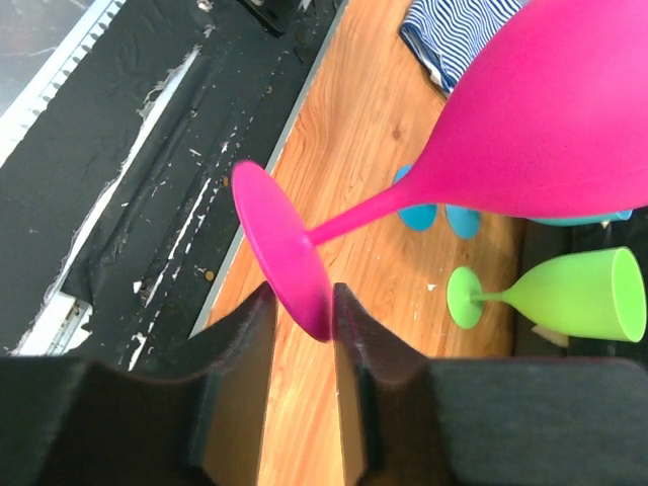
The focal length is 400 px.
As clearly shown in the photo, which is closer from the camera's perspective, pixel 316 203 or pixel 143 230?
pixel 143 230

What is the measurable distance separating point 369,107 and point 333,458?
0.337 meters

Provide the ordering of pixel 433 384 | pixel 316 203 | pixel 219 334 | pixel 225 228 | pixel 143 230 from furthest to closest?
pixel 316 203 → pixel 225 228 → pixel 143 230 → pixel 219 334 → pixel 433 384

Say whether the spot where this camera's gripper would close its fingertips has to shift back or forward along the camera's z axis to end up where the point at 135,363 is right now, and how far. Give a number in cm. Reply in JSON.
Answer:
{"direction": "forward", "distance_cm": 10.0}

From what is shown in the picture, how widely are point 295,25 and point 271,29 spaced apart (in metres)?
0.034

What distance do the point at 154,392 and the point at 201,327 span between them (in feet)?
0.819

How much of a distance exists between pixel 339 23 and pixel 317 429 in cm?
39.0

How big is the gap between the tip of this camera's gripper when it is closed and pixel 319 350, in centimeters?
20.1

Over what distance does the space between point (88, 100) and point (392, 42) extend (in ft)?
1.114

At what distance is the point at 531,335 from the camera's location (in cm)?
47.7

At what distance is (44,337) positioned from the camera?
8.68 inches

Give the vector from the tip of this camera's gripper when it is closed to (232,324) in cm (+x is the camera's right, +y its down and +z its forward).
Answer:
(-1.6, 0.1, -5.1)

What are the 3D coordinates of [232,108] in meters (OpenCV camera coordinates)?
(-0.071, -0.105, 0.314)

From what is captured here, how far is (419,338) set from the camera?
1.366 ft

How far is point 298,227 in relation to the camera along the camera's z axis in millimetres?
153

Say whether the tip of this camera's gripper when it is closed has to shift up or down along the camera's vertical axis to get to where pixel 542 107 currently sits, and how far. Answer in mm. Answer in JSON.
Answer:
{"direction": "up", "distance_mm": 56}

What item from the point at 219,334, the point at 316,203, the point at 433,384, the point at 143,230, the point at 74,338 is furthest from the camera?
the point at 316,203

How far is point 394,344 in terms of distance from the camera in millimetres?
86

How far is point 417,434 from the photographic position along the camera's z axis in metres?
0.037

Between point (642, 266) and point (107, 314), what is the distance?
0.510 meters

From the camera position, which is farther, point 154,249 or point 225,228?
point 225,228

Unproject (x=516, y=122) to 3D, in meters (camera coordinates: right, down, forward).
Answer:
(0.056, -0.034, 0.112)

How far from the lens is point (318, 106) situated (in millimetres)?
371

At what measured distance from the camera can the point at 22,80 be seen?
0.229m

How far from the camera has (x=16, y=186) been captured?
0.220 meters

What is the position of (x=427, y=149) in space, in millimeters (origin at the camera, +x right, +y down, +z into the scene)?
(36, -31, 134)

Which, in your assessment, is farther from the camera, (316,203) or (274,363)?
(316,203)
